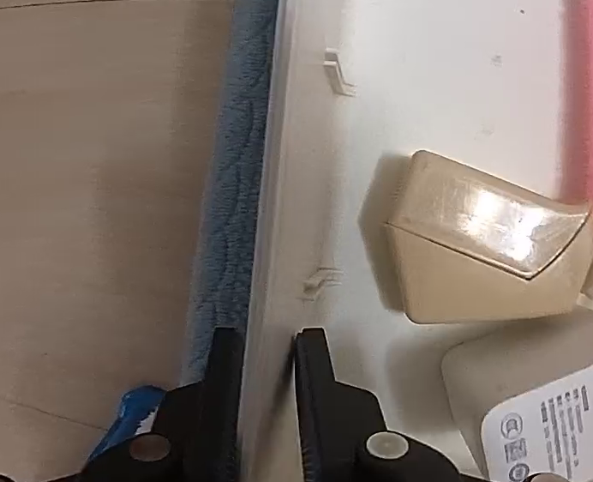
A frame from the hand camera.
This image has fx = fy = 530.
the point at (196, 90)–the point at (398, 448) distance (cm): 82.5
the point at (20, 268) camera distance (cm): 86.3
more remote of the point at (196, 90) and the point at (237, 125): point at (196, 90)
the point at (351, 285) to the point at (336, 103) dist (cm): 5.3
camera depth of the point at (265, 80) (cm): 15.8
